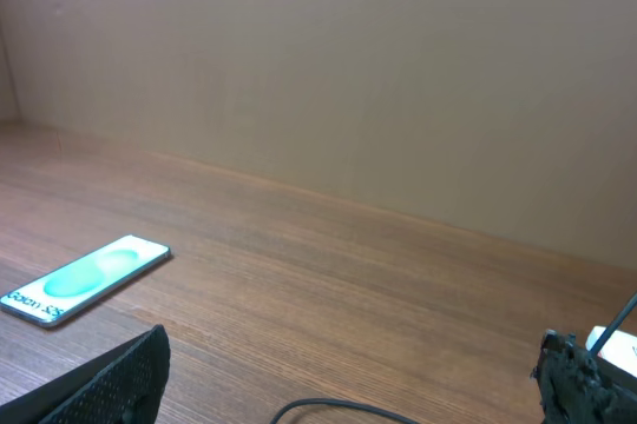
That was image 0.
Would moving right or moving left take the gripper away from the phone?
right

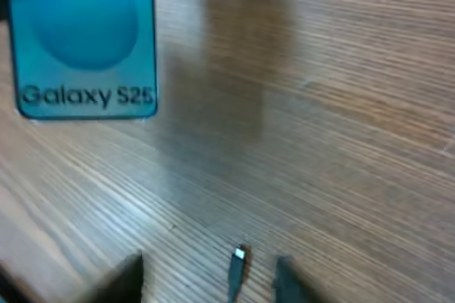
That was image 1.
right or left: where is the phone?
left

